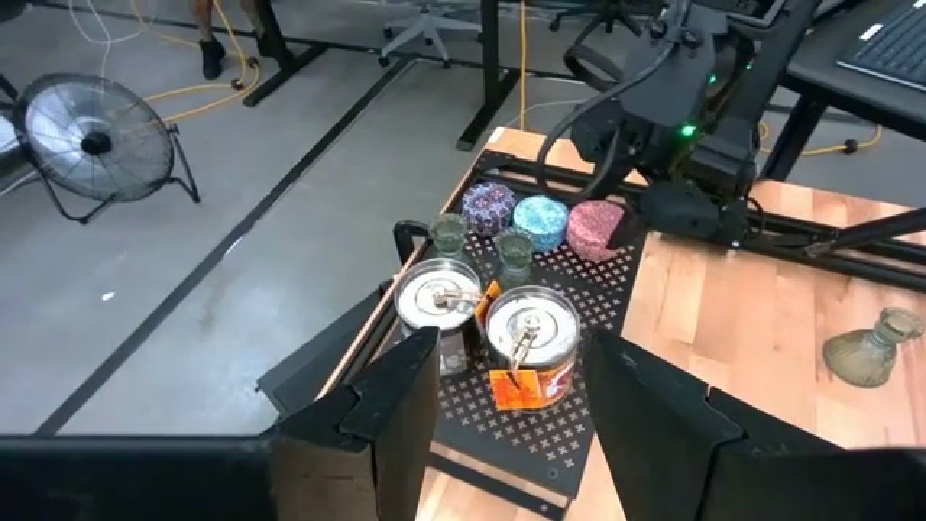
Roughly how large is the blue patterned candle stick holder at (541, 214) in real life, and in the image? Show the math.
True span: about 6.5 cm
Edges: (541, 196), (541, 251)
Span in pixels = 251 - 196 = 55 px
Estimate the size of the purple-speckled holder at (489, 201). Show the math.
True span: about 5.6 cm
Edges: (463, 209), (512, 209)
Span in pixels = 512 - 463 = 49 px
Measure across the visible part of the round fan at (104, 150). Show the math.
True span: about 49.9 cm
Edges: (90, 77), (114, 201)
Span in pixels = sqrt((114 - 90)^2 + (201 - 77)^2) = 126 px
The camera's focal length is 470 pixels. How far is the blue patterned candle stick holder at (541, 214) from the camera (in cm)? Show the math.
Distance = focal length * true span / span in pixels = 470 * 6.5 / 55 = 55.5 cm
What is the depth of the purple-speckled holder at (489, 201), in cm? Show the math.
Distance = focal length * true span / span in pixels = 470 * 5.6 / 49 = 53.7 cm
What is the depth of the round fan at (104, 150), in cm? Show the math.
Distance = focal length * true span / span in pixels = 470 * 49.9 / 126 = 186.1 cm
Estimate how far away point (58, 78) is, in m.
1.836
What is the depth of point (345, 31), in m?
3.226
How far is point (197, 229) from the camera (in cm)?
201.5
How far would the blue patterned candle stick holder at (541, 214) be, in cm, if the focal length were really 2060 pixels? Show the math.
Distance = focal length * true span / span in pixels = 2060 * 6.5 / 55 = 243.5 cm
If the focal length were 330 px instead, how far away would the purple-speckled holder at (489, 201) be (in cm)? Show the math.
Distance = focal length * true span / span in pixels = 330 * 5.6 / 49 = 37.7 cm
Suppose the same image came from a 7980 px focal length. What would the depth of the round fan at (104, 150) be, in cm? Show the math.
Distance = focal length * true span / span in pixels = 7980 * 49.9 / 126 = 3160.3 cm
